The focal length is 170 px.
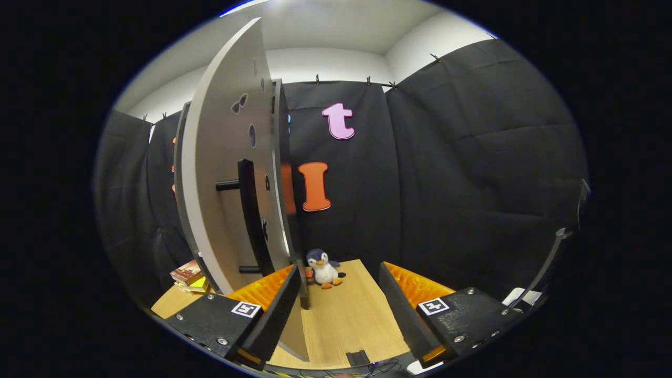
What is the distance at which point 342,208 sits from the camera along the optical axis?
1011 mm

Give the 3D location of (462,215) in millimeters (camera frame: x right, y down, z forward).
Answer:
(582, 133, 632)

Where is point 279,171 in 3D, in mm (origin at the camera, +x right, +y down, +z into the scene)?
(-147, -53, 433)

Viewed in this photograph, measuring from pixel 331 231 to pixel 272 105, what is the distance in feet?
2.732

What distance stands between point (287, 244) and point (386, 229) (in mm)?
797

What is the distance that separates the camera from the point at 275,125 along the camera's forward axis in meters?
0.421

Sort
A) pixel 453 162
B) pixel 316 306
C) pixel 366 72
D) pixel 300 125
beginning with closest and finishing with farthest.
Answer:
1. pixel 316 306
2. pixel 453 162
3. pixel 300 125
4. pixel 366 72

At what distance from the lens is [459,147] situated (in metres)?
0.610

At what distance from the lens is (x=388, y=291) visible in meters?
0.107

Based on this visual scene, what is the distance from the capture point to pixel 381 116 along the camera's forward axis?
3.272 ft

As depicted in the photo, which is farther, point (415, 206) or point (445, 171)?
point (415, 206)

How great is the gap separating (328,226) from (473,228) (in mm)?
790

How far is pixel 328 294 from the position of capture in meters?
0.579

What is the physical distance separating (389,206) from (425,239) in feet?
1.112

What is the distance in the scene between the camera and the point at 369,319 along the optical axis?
1.340 ft

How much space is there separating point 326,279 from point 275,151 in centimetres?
62.3

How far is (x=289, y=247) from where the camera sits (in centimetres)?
45.2

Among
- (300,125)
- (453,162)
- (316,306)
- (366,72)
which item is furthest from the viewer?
(366,72)

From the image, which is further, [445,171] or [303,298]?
[445,171]

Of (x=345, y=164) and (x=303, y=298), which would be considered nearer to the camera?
(x=303, y=298)

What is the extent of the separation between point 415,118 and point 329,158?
57.7cm

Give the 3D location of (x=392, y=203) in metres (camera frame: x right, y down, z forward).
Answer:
(0.363, 0.104, 1.069)

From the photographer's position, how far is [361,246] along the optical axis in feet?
3.476
